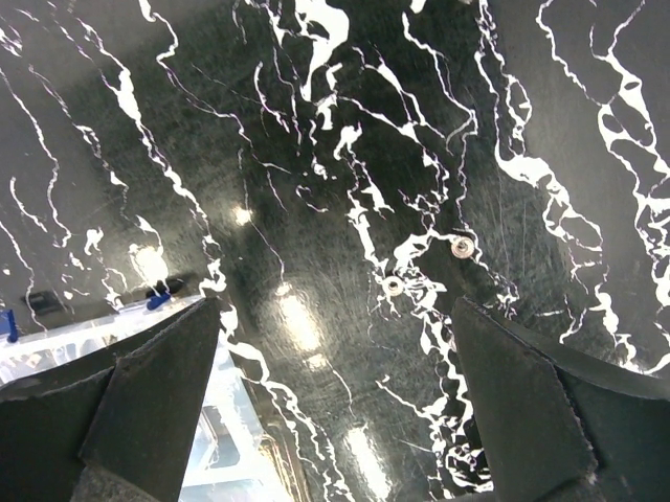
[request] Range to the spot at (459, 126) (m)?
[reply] 0.229 meters
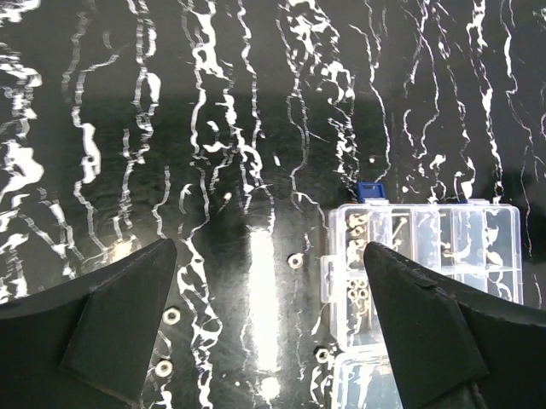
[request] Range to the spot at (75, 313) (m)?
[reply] 0.076 meters
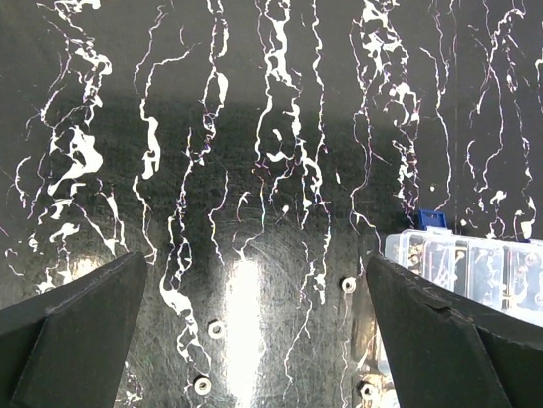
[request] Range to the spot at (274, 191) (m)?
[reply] 0.347 meters
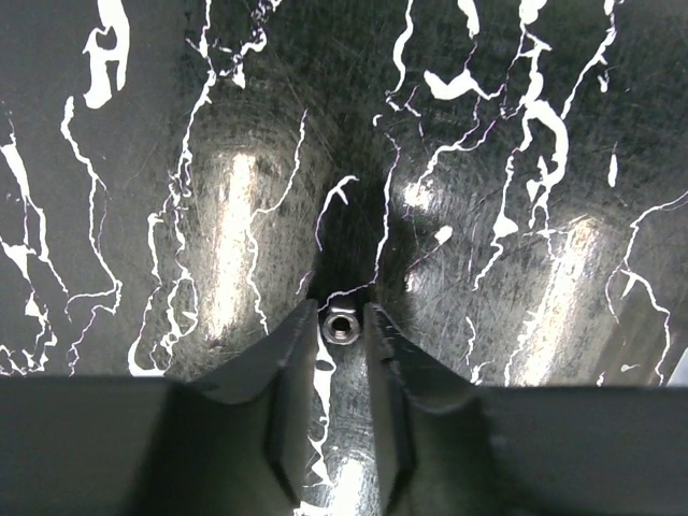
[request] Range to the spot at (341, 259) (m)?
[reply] 0.147 meters
